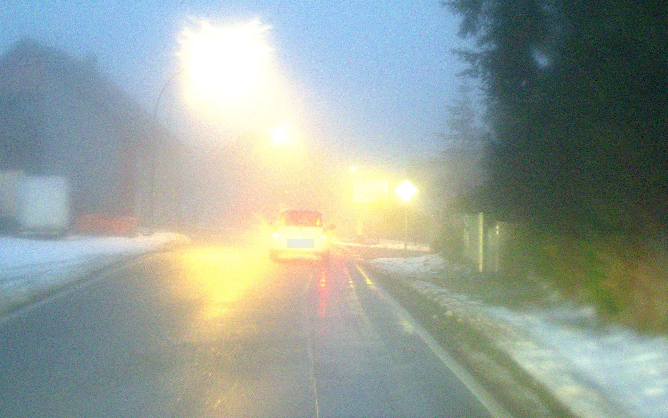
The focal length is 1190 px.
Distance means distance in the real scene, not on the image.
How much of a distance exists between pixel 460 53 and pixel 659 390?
1254 centimetres

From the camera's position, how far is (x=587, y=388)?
890 cm

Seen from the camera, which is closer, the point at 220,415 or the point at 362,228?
the point at 220,415

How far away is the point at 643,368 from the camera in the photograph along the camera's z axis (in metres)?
9.64

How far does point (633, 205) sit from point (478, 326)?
3.15 m

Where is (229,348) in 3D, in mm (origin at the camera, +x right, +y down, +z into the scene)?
(-979, 1362, 11423)

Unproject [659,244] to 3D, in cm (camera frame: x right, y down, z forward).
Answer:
(309, 37, 1123)

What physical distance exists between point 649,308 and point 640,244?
2.04 feet

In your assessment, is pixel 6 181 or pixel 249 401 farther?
pixel 6 181

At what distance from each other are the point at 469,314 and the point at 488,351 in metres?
3.54

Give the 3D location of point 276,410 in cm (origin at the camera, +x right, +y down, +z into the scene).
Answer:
(-38, 140, 822)

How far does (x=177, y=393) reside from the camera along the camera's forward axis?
887 cm

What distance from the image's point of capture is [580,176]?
14.4 meters

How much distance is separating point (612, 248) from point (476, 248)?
1450 centimetres

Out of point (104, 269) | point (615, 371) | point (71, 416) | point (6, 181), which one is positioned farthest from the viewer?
point (6, 181)

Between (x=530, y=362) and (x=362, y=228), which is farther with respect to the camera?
(x=362, y=228)

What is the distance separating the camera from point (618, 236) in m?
12.5

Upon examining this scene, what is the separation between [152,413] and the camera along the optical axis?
8078 millimetres

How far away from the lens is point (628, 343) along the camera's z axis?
11.5m

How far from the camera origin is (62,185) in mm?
45066

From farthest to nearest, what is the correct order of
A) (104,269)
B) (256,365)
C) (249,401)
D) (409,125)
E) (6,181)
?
(6,181) → (409,125) → (104,269) → (256,365) → (249,401)

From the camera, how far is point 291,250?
30.6m

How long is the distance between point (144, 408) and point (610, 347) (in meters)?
4.78
